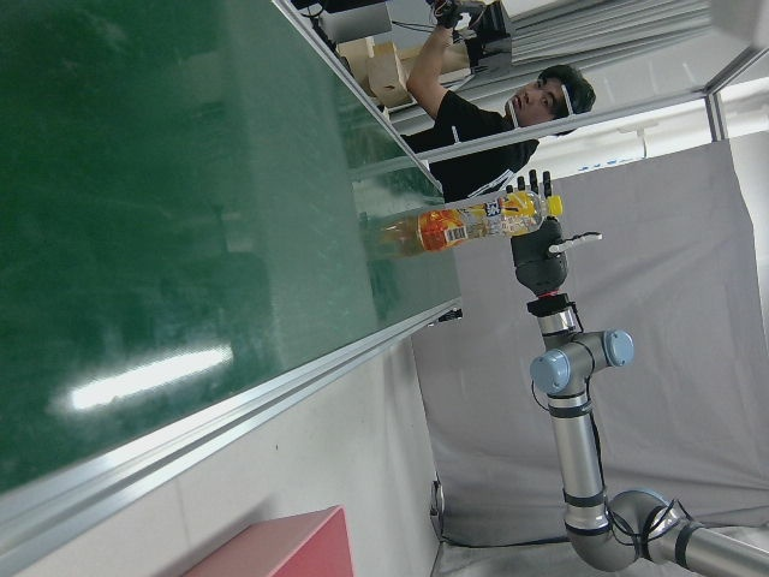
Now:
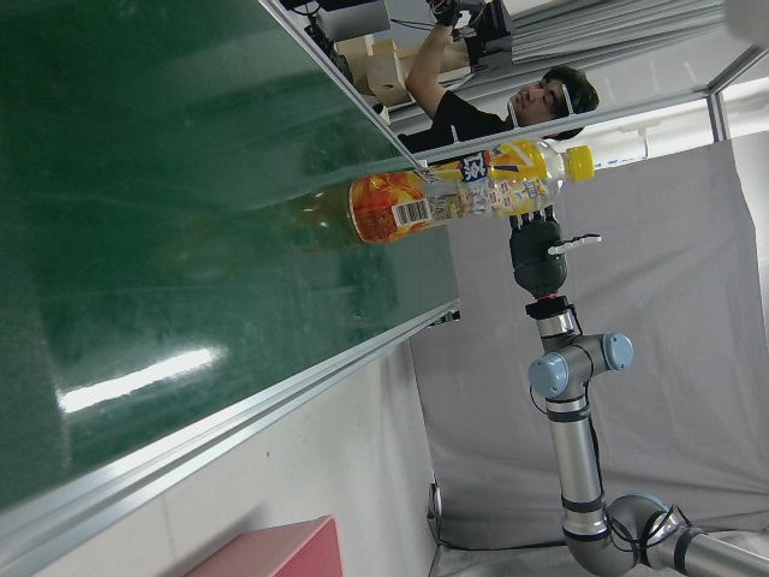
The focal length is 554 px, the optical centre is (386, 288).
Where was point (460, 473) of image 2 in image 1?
[462, 470]
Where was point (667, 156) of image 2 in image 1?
[665, 156]
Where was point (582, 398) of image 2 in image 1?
[583, 394]
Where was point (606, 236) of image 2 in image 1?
[606, 234]
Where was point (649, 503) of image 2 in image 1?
[650, 498]
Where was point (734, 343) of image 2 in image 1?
[734, 340]
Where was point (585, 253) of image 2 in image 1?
[586, 251]
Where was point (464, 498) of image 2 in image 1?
[466, 494]
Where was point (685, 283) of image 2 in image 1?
[684, 280]
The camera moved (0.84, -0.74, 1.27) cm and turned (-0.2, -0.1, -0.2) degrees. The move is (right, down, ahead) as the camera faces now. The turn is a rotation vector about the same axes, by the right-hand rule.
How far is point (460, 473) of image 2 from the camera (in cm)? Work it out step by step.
Match in image 1: (462, 470)
Lens distortion: small
Corrected for the turn = (462, 470) rotated by (0.2, 0.1, 0.2) degrees = (462, 468)
Disparity in y = 468 - 473 = -5 px, too small to triangulate
Depth ≈ 160.1 cm
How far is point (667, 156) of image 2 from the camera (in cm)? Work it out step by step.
Match in image 1: (665, 156)
Lens distortion: small
Corrected for the turn = (665, 156) rotated by (0.2, 0.1, 0.2) degrees = (667, 155)
Disparity in y = 155 - 156 = -1 px, too small to triangulate
Depth ≈ 147.1 cm
